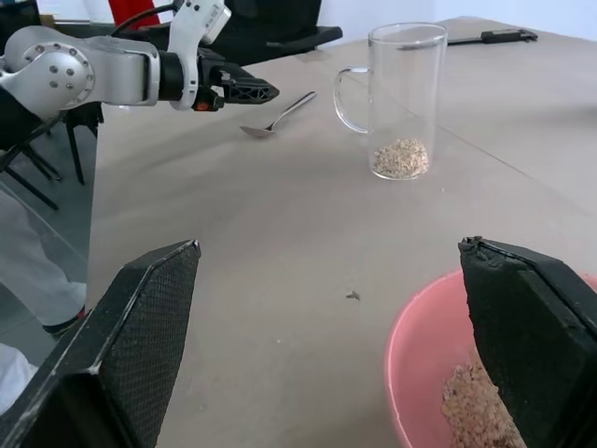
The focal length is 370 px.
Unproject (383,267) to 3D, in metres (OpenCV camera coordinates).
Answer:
(0.066, 0.032, 0.271)

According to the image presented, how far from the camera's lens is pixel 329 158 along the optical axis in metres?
0.402

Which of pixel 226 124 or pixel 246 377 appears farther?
pixel 226 124

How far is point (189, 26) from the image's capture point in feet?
1.181

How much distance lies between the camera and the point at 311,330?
0.237 meters

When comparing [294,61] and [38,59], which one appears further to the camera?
[294,61]

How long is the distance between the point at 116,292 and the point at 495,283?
78mm

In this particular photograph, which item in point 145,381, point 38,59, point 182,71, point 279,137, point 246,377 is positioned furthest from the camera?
point 279,137

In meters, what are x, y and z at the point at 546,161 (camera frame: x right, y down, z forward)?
(0.237, -0.059, 0.344)

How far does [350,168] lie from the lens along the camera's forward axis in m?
0.382

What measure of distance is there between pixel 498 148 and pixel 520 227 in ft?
0.411

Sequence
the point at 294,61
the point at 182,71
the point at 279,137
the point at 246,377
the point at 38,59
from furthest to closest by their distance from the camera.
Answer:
the point at 294,61, the point at 279,137, the point at 182,71, the point at 38,59, the point at 246,377

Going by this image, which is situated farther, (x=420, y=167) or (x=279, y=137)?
(x=279, y=137)

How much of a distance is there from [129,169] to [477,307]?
433 mm

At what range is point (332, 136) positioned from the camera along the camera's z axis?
437 mm

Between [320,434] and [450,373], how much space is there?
7.4cm

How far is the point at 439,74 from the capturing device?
0.318 metres

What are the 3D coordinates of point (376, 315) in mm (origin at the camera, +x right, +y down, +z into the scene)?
(53, 60, 240)

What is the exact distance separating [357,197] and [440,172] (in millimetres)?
88

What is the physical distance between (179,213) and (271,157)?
124 mm

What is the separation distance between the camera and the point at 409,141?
1.121ft

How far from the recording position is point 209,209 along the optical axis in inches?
13.94

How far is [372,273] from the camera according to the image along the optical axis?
268mm
